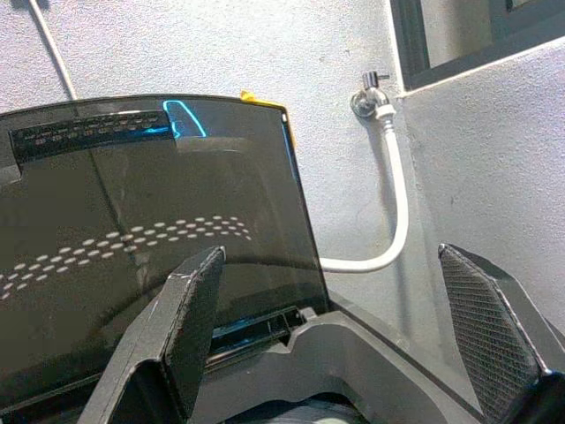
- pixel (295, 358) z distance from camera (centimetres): 41.3
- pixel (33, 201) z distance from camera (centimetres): 34.5
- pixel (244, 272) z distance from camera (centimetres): 43.3
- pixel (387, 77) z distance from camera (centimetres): 71.2
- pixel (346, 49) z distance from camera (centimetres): 67.9
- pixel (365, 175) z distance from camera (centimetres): 70.1
